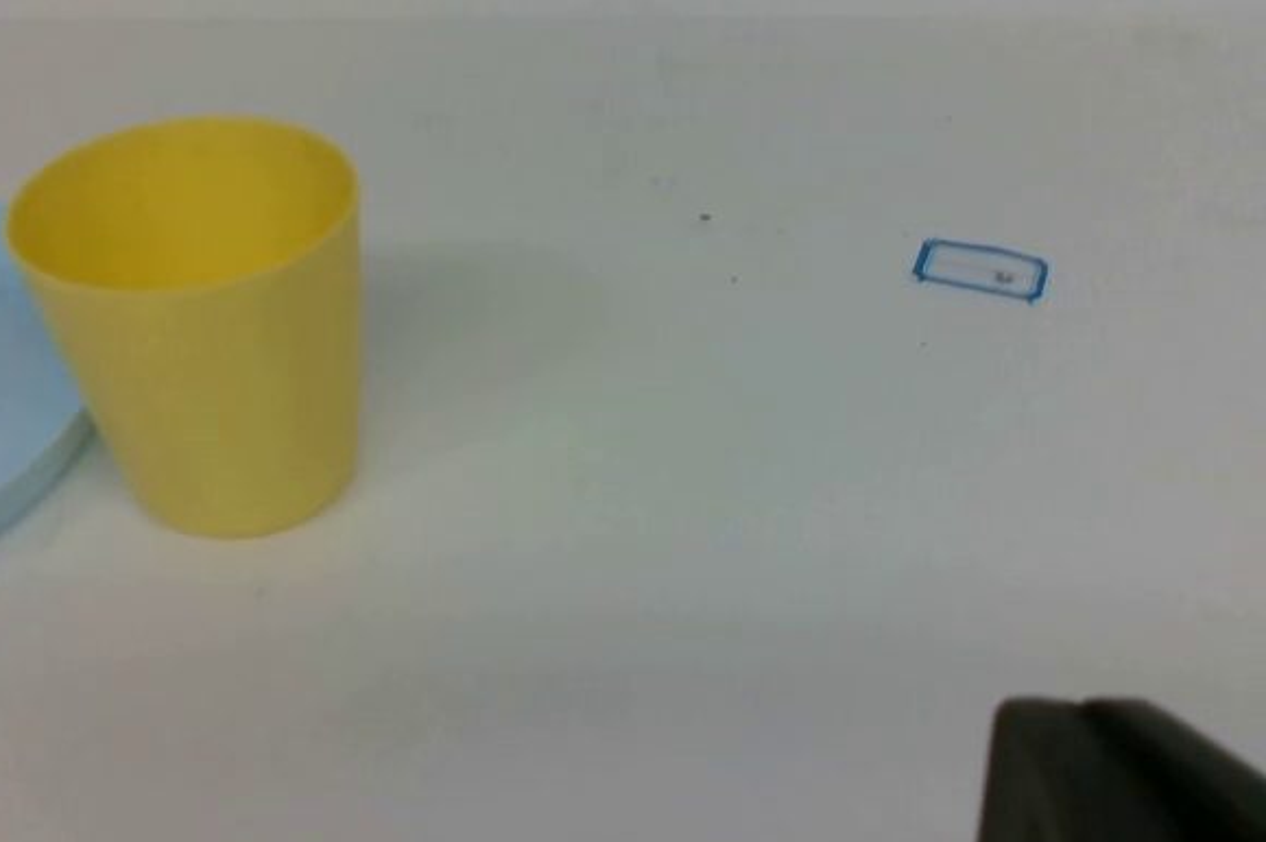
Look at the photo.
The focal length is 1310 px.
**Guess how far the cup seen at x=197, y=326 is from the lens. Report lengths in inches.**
10.6in

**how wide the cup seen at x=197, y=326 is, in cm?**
6.6cm

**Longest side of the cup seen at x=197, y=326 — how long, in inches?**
4.0in

